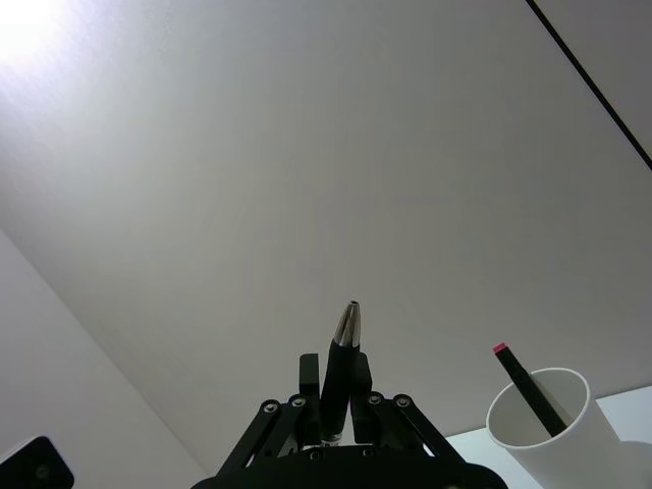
From this vantage point, how far off is point (492, 185)?
(a) 0.400m (b) 0.867m (c) 1.875m
(a) 0.400m
Give me the depth of point (612, 347).
(a) 0.221m (b) 0.409m (c) 0.757m (d) 1.401m
(b) 0.409m
How far apart are point (417, 38) and point (612, 347) in real space, point to point?
(a) 0.368m (b) 0.184m
(a) 0.368m
